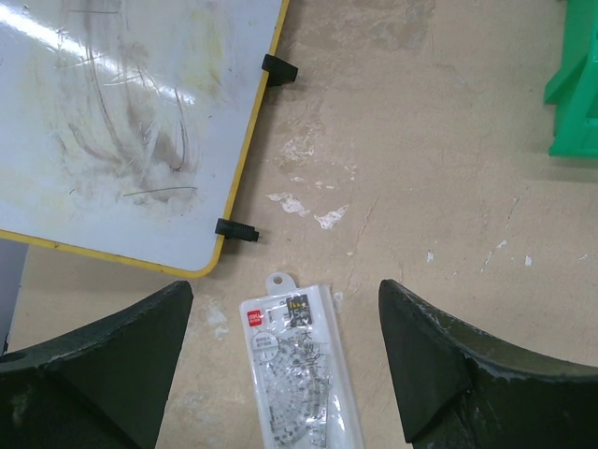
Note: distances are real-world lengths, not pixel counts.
| pixel <141, 160> ↔ pixel <431, 14> distance | 27.8 cm |
| deeper object, pixel <431, 14> vs pixel <22, 362> | Pixel <431, 14> |
| pixel <298, 186> distance to camera | 32.5 cm |
| range to pixel <301, 220> | 32.0 cm |
| pixel <305, 218> camera depth | 32.0 cm |
| 3D distance between pixel <298, 186> and pixel <305, 218> | 3.0 cm |
